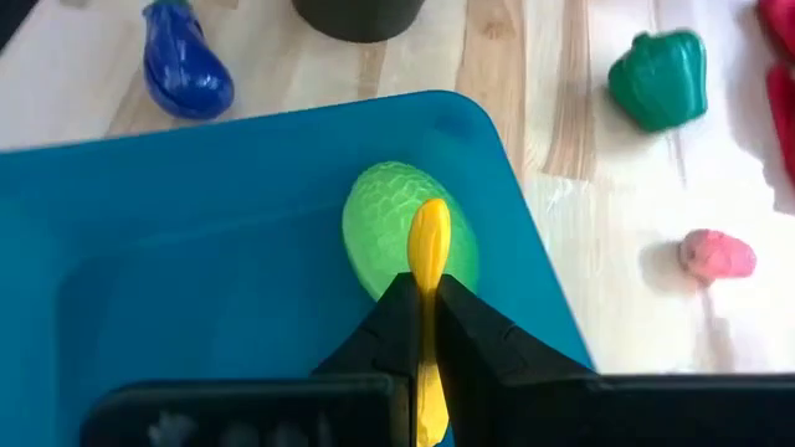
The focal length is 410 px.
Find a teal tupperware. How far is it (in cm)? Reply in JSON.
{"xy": [178, 278], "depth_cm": 17.3}
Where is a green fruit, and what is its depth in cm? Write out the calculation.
Position in the image: (658, 73)
Opposite edges: (656, 36), (658, 129)
Size in the image = √((658 - 656)² + (129 - 36)²) = 93 px
True size ≈ 5.0 cm
Distance = focal length · true size / size in the image = 410 · 5.0 / 93 = 22.0 cm
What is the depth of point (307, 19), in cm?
23.4
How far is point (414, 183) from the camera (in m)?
0.156
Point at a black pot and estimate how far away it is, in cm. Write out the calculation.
Position in the image: (357, 20)
Opposite edges: (306, 21), (413, 21)
Size in the image = 413 - 306 = 107 px
True size ≈ 6.2 cm
Distance = focal length · true size / size in the image = 410 · 6.2 / 107 = 23.8 cm
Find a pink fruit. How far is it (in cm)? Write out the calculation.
Position in the image: (716, 256)
Opposite edges: (717, 231), (717, 278)
Size in the image = 278 - 231 = 47 px
True size ≈ 2.4 cm
Distance = focal length · true size / size in the image = 410 · 2.4 / 47 = 20.9 cm
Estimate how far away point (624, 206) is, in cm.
22.2
